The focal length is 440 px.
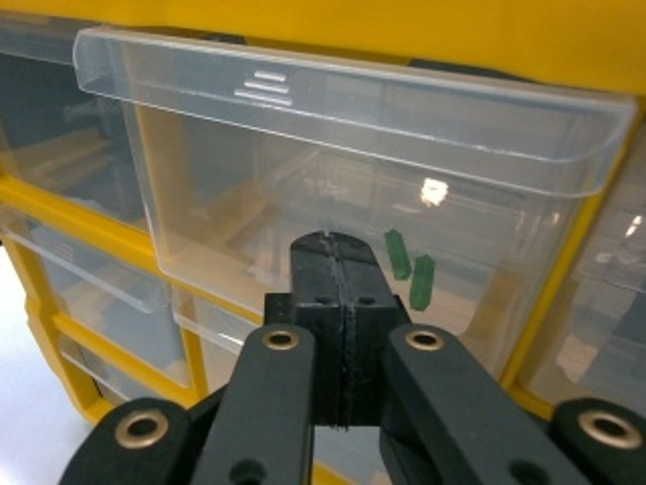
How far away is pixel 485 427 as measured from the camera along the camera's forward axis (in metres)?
0.057

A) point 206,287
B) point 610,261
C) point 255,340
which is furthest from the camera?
point 206,287

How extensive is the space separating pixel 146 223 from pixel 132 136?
0.043 metres

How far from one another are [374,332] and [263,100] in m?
0.056

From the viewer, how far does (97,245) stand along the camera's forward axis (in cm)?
18.2

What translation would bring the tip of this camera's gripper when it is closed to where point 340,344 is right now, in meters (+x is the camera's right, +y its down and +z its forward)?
(0.003, 0.011, -0.027)

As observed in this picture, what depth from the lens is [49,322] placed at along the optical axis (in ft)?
0.847

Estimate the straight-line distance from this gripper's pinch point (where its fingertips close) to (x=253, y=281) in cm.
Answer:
4.4

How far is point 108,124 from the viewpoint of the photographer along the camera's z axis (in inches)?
6.12

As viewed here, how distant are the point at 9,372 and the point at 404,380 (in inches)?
16.53

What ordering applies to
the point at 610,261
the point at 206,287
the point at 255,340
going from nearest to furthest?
the point at 255,340, the point at 610,261, the point at 206,287

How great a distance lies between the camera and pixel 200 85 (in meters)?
0.104

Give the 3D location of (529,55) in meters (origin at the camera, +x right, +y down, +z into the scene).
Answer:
(0.033, -0.030, 0.072)

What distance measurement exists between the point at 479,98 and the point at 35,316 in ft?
0.914

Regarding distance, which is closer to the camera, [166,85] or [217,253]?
[166,85]

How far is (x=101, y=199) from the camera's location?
7.00 inches

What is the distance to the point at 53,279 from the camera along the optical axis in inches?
9.38

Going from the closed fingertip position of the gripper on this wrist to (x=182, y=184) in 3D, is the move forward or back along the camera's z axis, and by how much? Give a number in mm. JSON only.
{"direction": "forward", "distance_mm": 30}

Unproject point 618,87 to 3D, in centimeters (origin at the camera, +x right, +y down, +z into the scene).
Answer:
(4.3, -2.3, 6.7)

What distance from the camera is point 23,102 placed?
0.172 meters

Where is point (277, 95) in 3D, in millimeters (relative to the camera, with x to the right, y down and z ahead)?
(-10, -32, 94)

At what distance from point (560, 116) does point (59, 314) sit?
0.921ft

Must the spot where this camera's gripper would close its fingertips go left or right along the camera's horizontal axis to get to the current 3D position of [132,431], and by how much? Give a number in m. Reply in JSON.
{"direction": "left", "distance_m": 0.026}

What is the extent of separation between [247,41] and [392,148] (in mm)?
49

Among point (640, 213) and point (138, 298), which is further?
point (138, 298)

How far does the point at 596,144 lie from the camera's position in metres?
0.074
